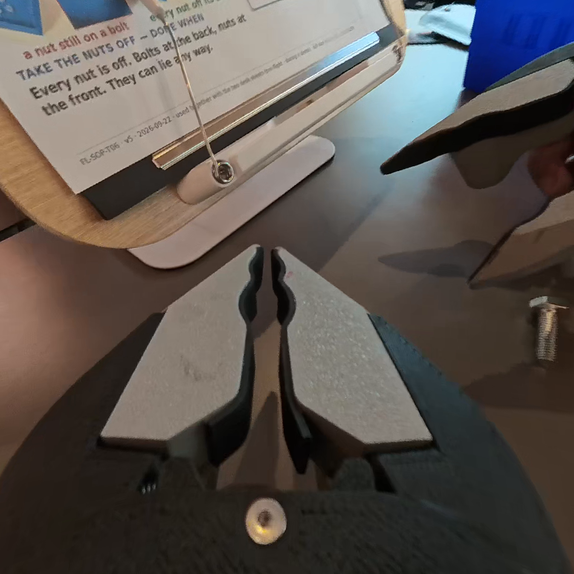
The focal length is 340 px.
The depth of the brown table at x=37, y=314 is 234 mm.
Between the spot at pixel x=271, y=458 and the spot at pixel x=11, y=137, the nearer to the camera turns out to be the spot at pixel x=11, y=137.
Measured from the camera, the spot at pixel x=469, y=383 sits behind the spot at pixel x=341, y=299 by 83 mm.
Relative to the camera, the spot at pixel x=198, y=398 sits at a depth of 72 mm.
The camera is separated from the spot at pixel x=430, y=420 by 70 mm.
Going straight from the spot at pixel x=381, y=9 to the brown table at x=37, y=314 covers 350 mm.
Along the camera's viewing axis, the spot at pixel x=381, y=9 is 274 mm out.
